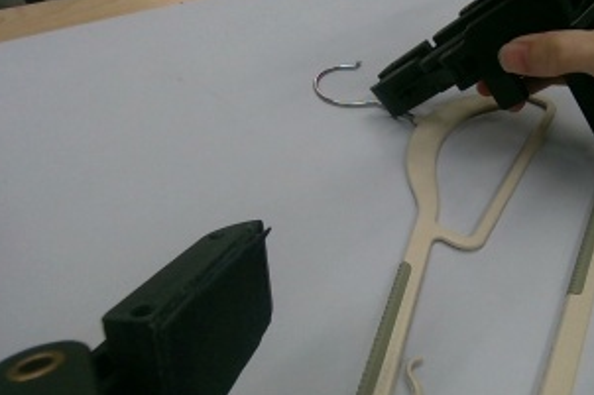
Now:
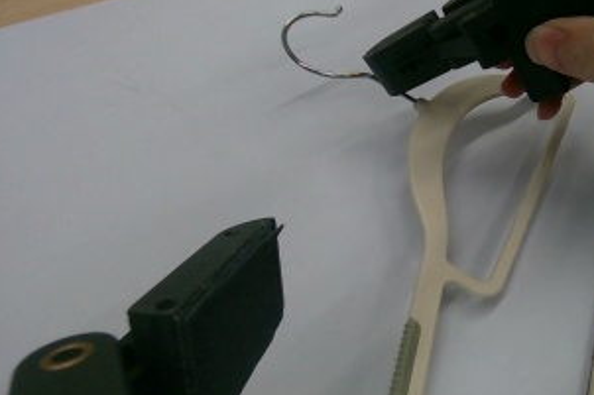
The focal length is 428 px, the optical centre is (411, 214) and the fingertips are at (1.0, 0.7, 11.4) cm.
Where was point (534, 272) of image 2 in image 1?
[515, 227]
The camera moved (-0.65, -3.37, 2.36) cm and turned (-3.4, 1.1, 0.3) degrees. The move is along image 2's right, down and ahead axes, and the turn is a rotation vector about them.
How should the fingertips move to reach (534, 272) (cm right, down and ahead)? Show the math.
In image 1: (515, 227)
Lens distortion: small
Corrected for the turn = (515, 227) rotated by (3.4, -1.1, -0.3) degrees = (506, 201)
Parallax in y = 201 − 272 = -71 px
Pixels from centre = 201 − 214 = -13 px
Depth = (focal length × move down − pixels from centre × move ahead) ÷ parallax = (428 × (-3.37) − (-13) × 2.36) ÷ (-71) = (-1442.36 − (-30.68)) ÷ (-71) = -1411.68 ÷ (-71) = 19.9 cm
Right of the camera = (x − centre x) × depth ÷ focal length = (534 − 411) × 19.9 ÷ 428 = 5.7 cm
Down from the camera = (y − centre y) × depth ÷ focal length = (272 − 214) × 19.9 ÷ 428 = 2.7 cm
Offset = (right, down, depth) − fingertips = (5.7, 2.7, 19.9) − (1.0, 0.7, 11.4) = (4.7, 2.0, 8.5) cm
Between the fingers? no
